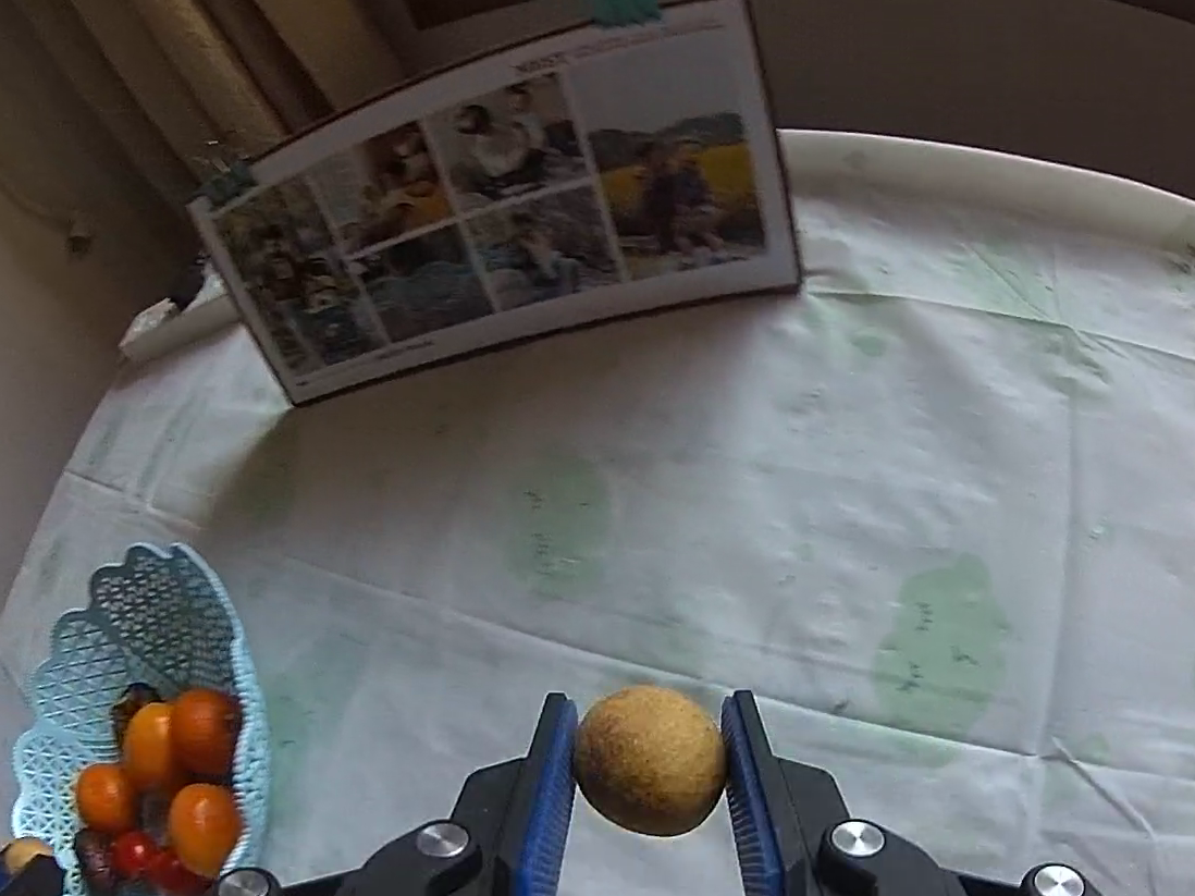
Q1. How wide is the small tan fruit at 652,764, for grasping purposes (cm)?
A1. Around 2.7 cm, I'd say.

Q2. What's the depth to the small tan fruit at 652,764 (cm)?
A2. About 10.8 cm.

